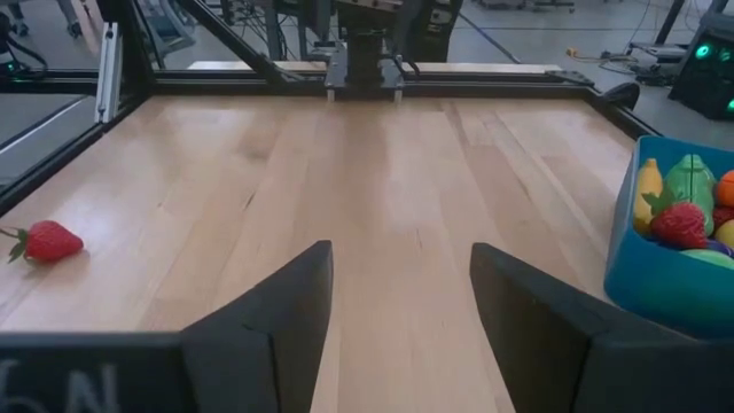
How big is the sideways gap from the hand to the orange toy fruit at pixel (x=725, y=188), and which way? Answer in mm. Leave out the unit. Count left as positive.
-298
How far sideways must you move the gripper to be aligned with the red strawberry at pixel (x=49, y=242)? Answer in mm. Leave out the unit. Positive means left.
267
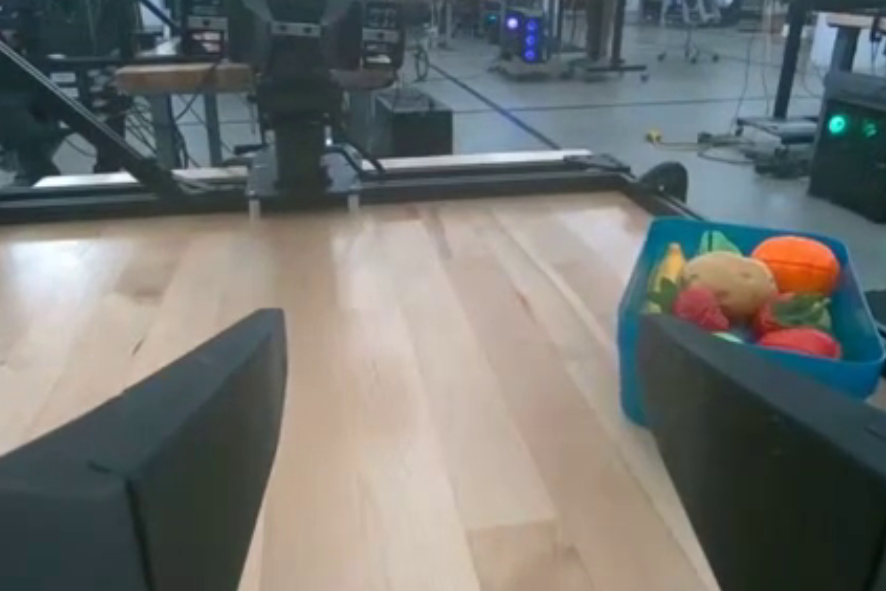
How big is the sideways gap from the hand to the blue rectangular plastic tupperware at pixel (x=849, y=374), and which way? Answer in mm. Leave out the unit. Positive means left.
-219
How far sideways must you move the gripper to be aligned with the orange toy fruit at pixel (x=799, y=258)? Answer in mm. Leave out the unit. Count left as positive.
-260
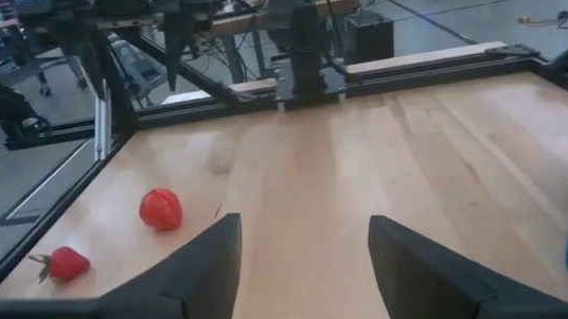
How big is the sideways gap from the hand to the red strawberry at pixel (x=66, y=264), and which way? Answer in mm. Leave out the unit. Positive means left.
224
